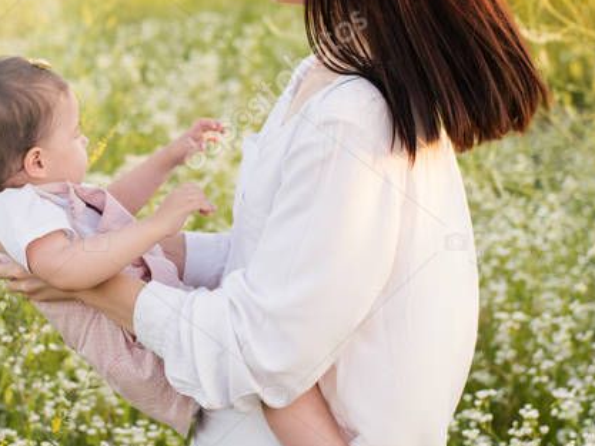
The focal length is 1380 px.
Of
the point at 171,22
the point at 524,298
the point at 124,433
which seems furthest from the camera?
the point at 171,22

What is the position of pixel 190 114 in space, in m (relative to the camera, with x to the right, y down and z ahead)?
(-0.51, -0.52, 6.61)

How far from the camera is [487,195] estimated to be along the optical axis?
4892 mm

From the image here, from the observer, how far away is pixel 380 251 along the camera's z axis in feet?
6.10

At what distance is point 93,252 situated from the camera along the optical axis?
6.63 feet

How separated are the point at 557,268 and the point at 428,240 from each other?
8.59 ft

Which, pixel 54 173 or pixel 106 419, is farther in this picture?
pixel 106 419

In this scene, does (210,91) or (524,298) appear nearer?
(524,298)

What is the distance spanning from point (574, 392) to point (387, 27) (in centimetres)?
181

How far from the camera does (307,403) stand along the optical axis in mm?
1946

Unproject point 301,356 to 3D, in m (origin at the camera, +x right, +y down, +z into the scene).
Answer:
(0.01, 0.18, 1.86)

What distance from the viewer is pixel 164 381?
2094mm

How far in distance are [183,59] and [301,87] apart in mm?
6689

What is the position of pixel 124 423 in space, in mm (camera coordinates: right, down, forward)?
(-462, 538, 3702)

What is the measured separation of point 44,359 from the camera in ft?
12.4

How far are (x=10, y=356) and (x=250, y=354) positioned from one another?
1.41 m

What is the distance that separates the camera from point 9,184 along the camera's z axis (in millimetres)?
2328

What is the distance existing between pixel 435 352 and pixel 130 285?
452 millimetres

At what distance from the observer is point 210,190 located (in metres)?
4.95

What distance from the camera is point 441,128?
1948 millimetres

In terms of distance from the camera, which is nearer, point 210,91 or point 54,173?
point 54,173

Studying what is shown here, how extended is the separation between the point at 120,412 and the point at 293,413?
72.2 inches

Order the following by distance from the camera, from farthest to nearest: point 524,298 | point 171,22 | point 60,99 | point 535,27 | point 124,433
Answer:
point 171,22 → point 535,27 → point 524,298 → point 124,433 → point 60,99
